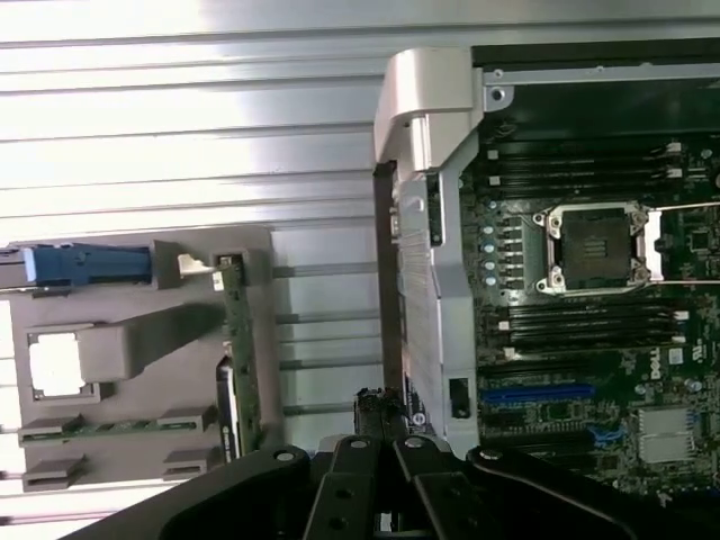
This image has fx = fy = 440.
distance from camera to the gpu located at 237,360	301 mm.
farther target (point 172,321, point 638,275)	Point 638,275.
point 302,21 range from camera	369 mm.
Euclidean distance the gpu located at 237,360 to point 680,203	374 mm.
range point 695,214 to point 579,386	173 mm.
point 680,203 camera depth	365 mm.
camera-to-point 23,93 distance	368 mm.
point 579,386 camera distance	366 mm.
